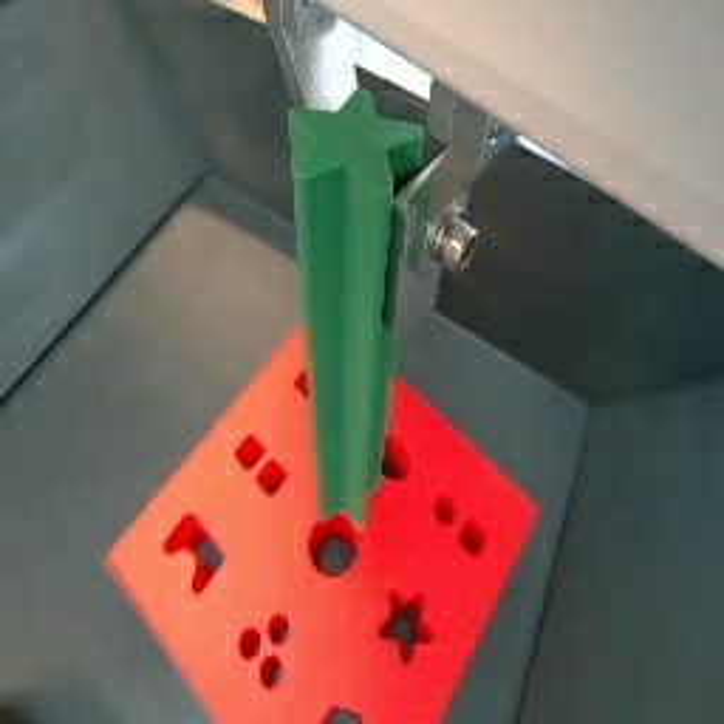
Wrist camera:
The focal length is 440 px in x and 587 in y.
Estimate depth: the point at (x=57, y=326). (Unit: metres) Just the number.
0.445
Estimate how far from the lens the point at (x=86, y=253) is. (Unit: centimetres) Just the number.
46.4
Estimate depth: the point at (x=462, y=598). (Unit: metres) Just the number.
0.313
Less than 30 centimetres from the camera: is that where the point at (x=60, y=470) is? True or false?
False
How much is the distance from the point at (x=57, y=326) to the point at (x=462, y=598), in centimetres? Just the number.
42.9
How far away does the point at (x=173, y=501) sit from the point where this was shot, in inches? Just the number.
13.2
